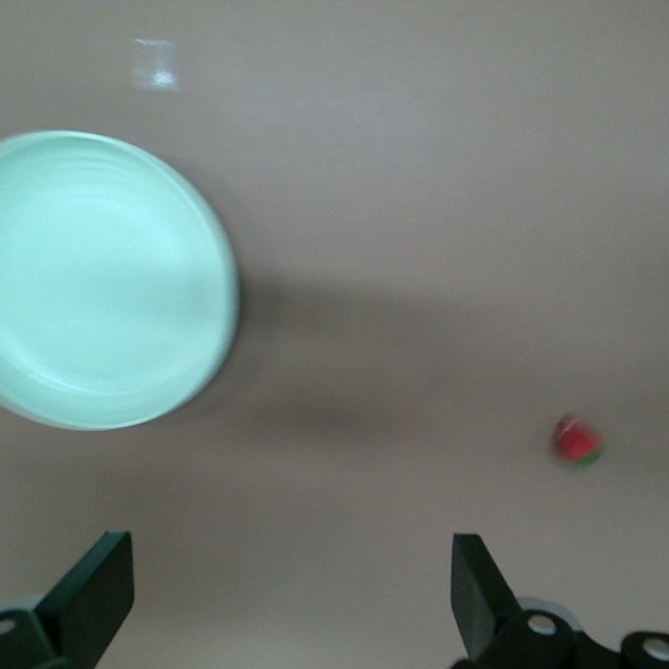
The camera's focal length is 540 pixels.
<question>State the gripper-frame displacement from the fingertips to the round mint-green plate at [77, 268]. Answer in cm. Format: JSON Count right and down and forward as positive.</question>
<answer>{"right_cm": -16.2, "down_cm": -9.3, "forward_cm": 21.4}</answer>
